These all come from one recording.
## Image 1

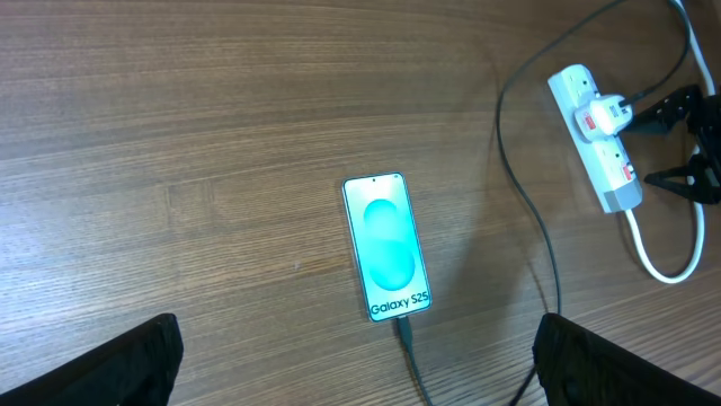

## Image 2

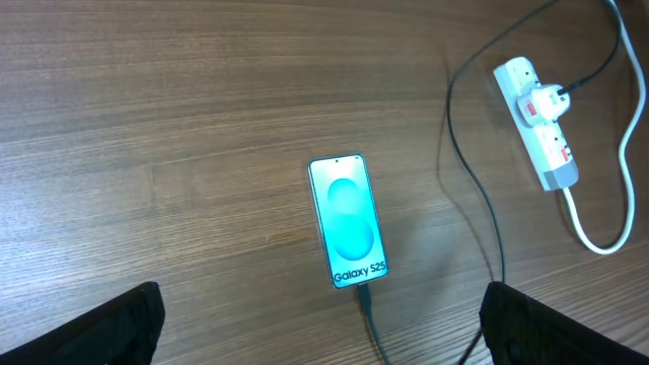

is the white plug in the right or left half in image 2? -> right
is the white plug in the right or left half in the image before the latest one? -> right
